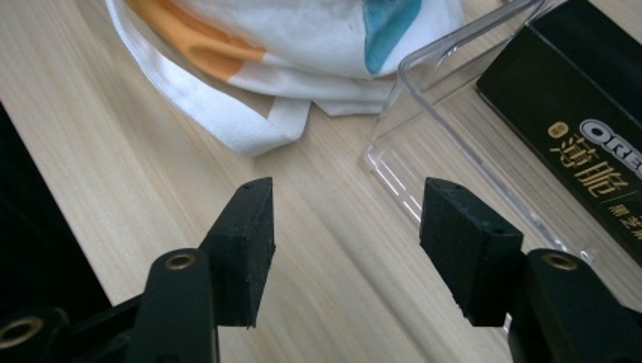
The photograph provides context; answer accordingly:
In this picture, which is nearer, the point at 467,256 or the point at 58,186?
the point at 467,256

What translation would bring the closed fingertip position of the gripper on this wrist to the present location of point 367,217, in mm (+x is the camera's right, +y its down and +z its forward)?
(18, 14, 74)

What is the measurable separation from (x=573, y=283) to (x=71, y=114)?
23.9cm

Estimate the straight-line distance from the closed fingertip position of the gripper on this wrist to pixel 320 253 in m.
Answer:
0.072

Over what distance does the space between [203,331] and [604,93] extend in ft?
0.667

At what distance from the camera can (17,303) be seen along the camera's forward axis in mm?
219

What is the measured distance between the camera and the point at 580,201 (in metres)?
0.201

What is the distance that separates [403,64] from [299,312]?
0.124 meters

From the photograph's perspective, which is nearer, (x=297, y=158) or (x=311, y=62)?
(x=311, y=62)

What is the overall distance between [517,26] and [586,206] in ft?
0.383

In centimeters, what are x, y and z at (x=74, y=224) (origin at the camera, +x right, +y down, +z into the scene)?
(-12.6, 2.2, 16.8)

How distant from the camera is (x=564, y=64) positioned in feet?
0.552

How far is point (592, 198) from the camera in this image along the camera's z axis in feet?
0.633

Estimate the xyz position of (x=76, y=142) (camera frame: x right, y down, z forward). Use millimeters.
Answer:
(-138, -22, 185)

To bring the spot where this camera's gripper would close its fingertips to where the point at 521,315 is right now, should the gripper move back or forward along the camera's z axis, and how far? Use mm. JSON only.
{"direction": "back", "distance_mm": 45}

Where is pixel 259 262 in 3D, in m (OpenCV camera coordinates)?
(-0.015, 0.020, 0.081)

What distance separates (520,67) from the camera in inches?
7.44

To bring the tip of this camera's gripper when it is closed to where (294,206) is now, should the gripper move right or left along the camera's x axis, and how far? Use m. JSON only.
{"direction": "left", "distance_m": 0.023}

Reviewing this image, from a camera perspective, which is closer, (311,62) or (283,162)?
(311,62)

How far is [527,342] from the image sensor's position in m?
0.064

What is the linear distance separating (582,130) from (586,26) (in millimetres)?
55

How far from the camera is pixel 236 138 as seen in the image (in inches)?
6.40

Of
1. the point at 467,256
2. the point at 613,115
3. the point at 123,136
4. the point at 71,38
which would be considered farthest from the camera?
the point at 71,38

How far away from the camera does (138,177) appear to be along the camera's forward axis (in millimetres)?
181

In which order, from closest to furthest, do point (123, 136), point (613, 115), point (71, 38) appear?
point (613, 115) → point (123, 136) → point (71, 38)

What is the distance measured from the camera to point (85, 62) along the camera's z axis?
205 millimetres
